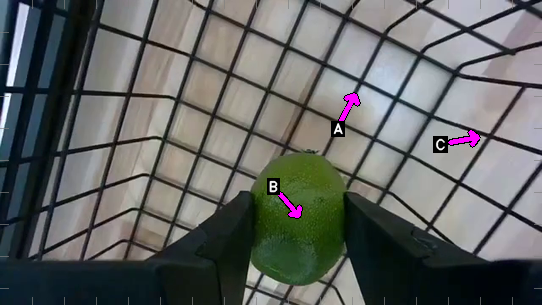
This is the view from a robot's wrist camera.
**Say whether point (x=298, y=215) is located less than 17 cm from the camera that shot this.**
yes

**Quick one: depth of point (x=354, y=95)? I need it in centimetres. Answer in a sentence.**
The depth of point (x=354, y=95) is 17.1 cm.

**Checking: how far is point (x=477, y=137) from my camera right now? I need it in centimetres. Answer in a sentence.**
Point (x=477, y=137) sits 17.8 cm from the camera.

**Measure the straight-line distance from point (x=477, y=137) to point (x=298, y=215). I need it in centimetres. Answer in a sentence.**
A string stretched from point (x=477, y=137) to point (x=298, y=215) would measure 15.3 cm.

